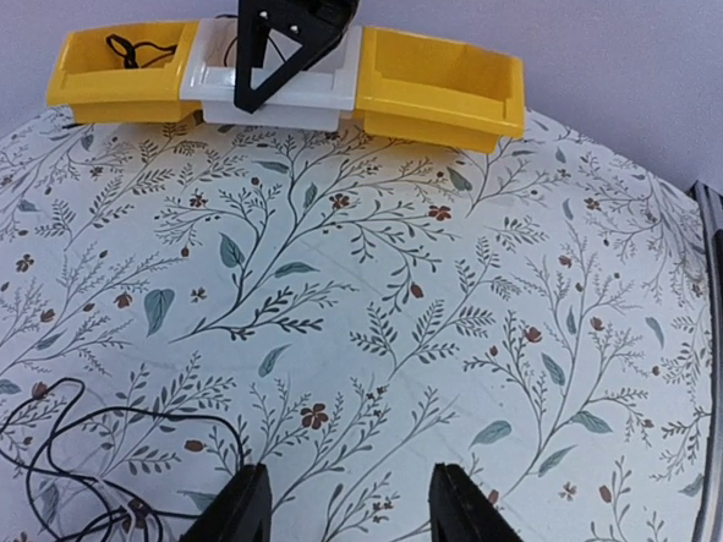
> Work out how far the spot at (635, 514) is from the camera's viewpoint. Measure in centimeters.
17.3 centimetres
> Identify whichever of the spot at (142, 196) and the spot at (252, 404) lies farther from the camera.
the spot at (142, 196)
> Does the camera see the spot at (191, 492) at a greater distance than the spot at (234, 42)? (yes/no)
no
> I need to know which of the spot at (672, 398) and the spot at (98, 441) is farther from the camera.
the spot at (672, 398)
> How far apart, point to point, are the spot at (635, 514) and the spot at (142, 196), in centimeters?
39.7 centimetres
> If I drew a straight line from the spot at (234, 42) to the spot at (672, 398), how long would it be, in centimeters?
40.0 centimetres
